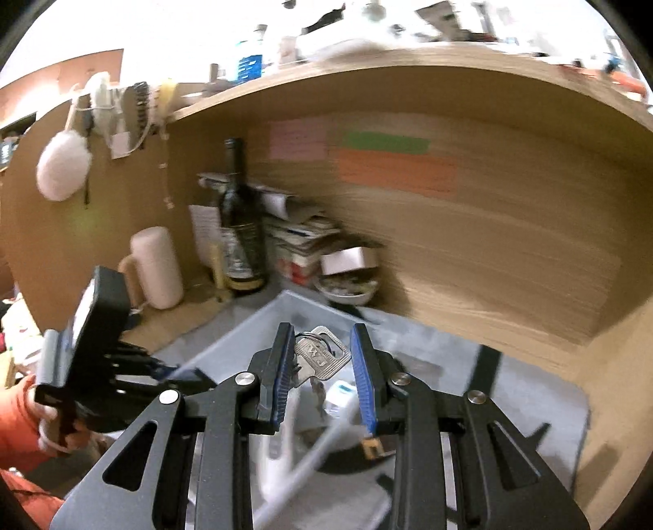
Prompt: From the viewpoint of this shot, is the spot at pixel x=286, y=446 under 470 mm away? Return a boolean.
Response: True

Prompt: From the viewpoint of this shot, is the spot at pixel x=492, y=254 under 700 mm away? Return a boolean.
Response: True

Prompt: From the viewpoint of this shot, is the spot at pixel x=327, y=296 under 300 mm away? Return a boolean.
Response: False

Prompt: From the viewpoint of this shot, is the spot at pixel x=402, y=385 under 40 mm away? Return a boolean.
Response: False

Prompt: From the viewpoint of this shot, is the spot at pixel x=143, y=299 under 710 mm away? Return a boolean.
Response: True

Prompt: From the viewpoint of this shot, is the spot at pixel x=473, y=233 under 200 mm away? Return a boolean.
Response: False

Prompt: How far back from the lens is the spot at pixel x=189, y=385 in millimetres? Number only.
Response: 207

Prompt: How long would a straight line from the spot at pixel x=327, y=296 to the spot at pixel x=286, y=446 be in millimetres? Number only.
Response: 253

